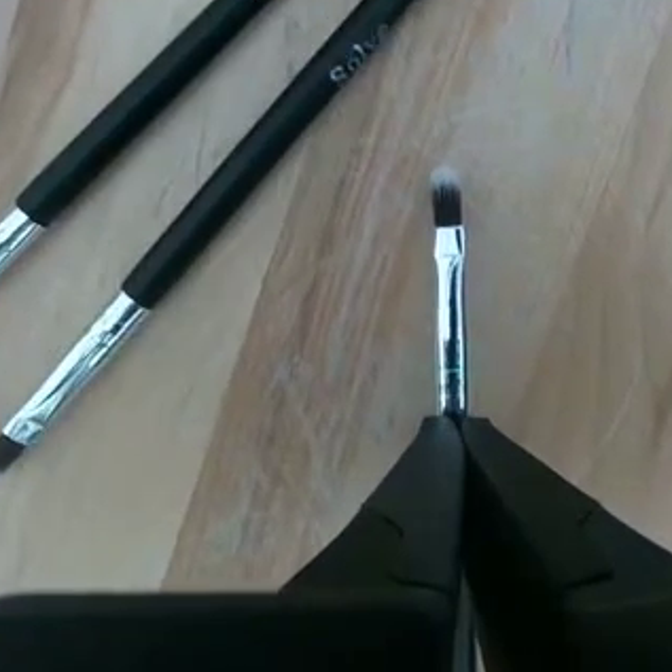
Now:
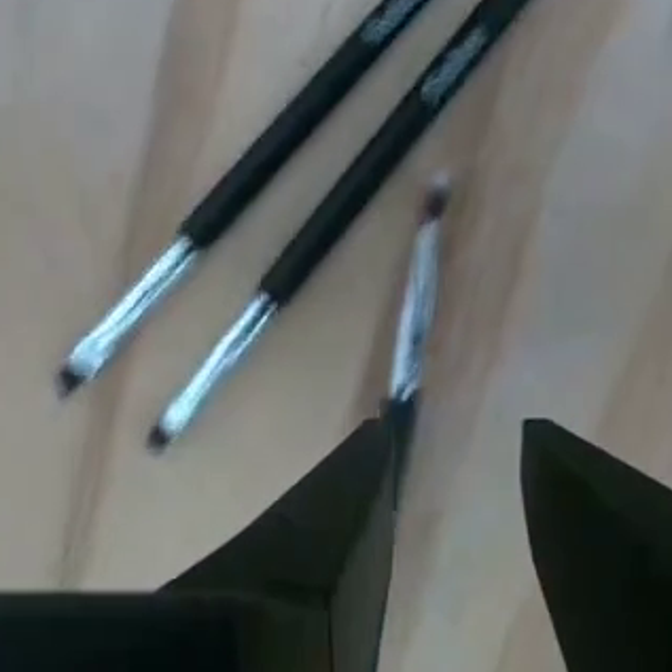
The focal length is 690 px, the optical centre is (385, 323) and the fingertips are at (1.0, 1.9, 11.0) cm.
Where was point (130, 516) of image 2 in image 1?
out of view
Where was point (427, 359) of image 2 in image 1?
[307, 368]
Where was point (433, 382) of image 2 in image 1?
[316, 393]
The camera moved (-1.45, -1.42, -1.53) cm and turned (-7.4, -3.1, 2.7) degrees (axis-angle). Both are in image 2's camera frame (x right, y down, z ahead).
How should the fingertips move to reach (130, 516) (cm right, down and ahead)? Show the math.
Match in image 1: out of view, so can't triangulate
Depth by eye: about 13.7 cm
Right of the camera = (x - centre x) * depth / focal length = (130 - 385) * 13.7 / 690 = -5.1 cm
Down from the camera = (y - centre y) * depth / focal length = (516 - 323) * 13.7 / 690 = 3.8 cm
From the fingertips = (right, down, depth) - fingertips = (-5.1, 3.8, 13.7) - (1.0, 1.9, 11.0) = (-6.1, 1.9, 2.7) cm
Is that point where the fingertips would close? no
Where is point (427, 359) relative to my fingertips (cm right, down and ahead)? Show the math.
Match in image 1: (307, 368)
Lens distortion: small
With the camera's turn undone = (307, 368) rotated by (7.4, 3.1, -2.7) degrees = (345, 282)
Disparity in x = 345 - 427 = -82 px
Pixels from centre = 345 - 385 = -40 px
Depth = (focal length * move right - pixels from centre * move ahead) / disparity = (690 * (-1.45) - (-40) * (-1.53)) / (-82) = (-1000.5 - 61.2) / (-82) = -1061.7 / (-82) = 12.9 cm
Right of the camera = (x - centre x) * depth / focal length = (427 - 385) * 12.9 / 690 = 0.8 cm
Down from the camera = (y - centre y) * depth / focal length = (359 - 323) * 12.9 / 690 = 0.7 cm
From the fingertips = (right, down, depth) - fingertips = (0.8, 0.7, 12.9) - (1.0, 1.9, 11.0) = (-0.2, -1.2, 1.9) cm
Is that point where the fingertips would close? no
